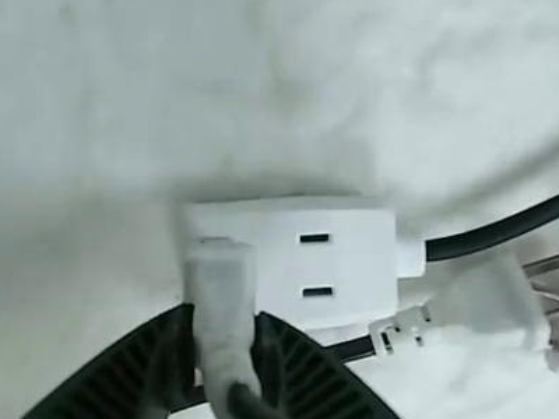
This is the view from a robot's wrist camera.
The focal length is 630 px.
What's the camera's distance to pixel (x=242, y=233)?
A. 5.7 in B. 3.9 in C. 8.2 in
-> A
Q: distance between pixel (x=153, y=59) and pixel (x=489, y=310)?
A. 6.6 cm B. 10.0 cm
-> B
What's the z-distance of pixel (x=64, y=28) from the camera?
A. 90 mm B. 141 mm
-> B
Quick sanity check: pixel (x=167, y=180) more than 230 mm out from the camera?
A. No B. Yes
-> A
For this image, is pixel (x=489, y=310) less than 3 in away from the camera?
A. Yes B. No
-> B
